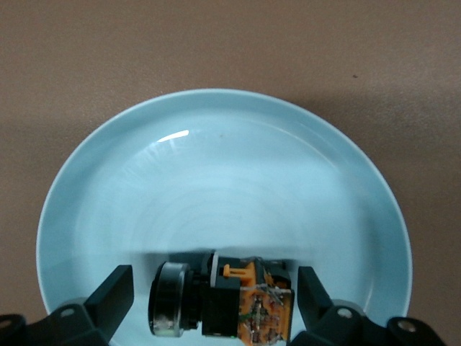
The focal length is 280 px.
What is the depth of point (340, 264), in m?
0.145
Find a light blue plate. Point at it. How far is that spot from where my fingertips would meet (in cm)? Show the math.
Where the fingertips would meet: pixel (215, 281), depth ≈ 16.4 cm
Light blue plate: pixel (238, 173), depth ≈ 14.2 cm
Ahead = object depth - fingertip depth = 14.2 - 16.4 = -2.2 cm
Right of the fingertips ≈ 1.3 cm
Down from the fingertips ≈ -6.4 cm
Distance = √(ahead² + right² + down²) = √((-2.2)² + 1.3² + (-6.4)²) = 6.9 cm
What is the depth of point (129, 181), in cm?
14.8
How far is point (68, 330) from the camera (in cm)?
9.4
